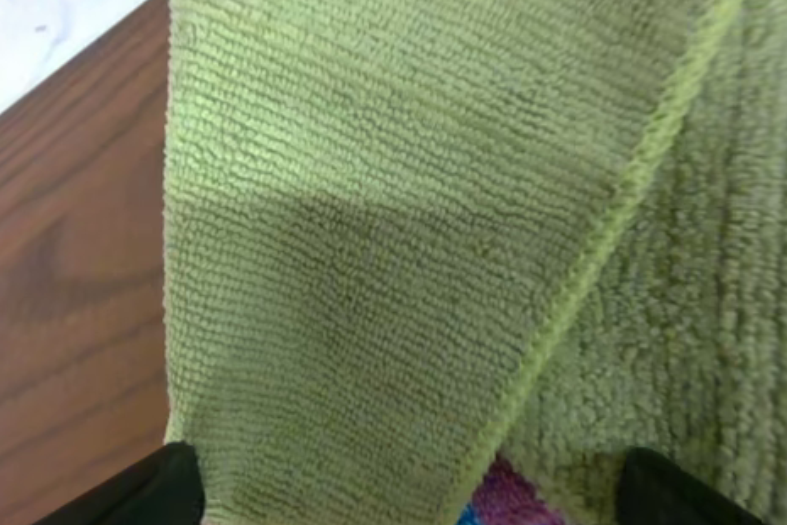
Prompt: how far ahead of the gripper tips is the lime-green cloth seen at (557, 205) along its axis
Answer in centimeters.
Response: Around 1.2 centimeters

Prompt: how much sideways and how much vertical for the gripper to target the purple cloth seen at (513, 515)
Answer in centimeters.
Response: Right: 2.0 centimeters and down: 0.8 centimeters

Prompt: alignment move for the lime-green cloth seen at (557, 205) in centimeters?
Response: Right: 2.4 centimeters and up: 4.7 centimeters

